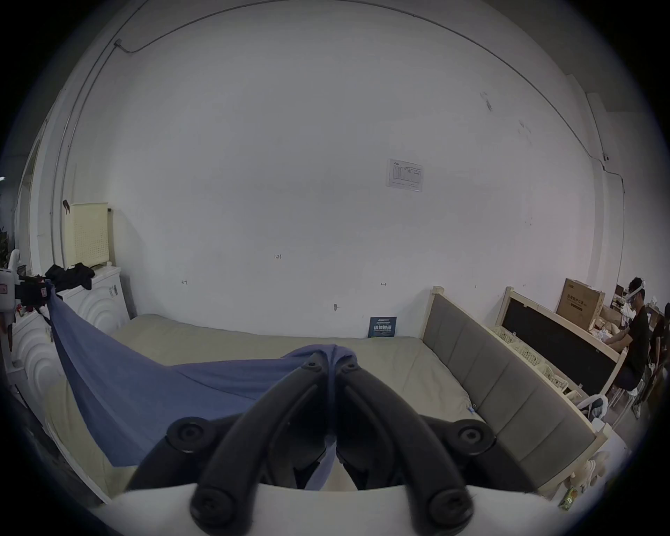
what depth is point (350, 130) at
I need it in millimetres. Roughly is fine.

Its depth is about 900 millimeters.

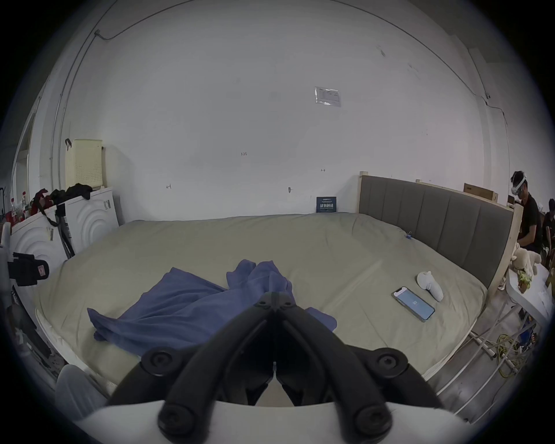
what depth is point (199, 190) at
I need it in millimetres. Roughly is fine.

Its depth is about 1157 millimeters.

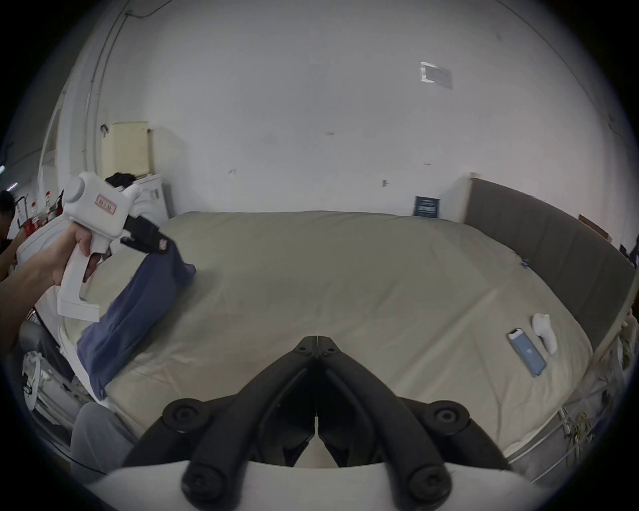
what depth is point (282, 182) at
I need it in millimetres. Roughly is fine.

Its depth is about 1100 millimeters.

